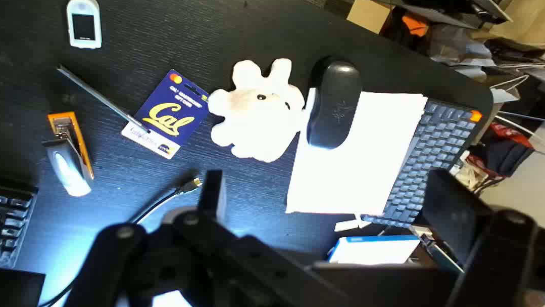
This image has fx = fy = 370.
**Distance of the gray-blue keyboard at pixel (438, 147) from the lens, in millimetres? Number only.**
766

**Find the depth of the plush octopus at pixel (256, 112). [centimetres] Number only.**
53.7

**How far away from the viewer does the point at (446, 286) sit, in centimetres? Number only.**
9.3

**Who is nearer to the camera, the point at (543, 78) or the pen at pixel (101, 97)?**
pen at pixel (101, 97)

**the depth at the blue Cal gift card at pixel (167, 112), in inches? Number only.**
22.8

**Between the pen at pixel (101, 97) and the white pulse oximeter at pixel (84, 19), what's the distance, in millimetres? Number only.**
115

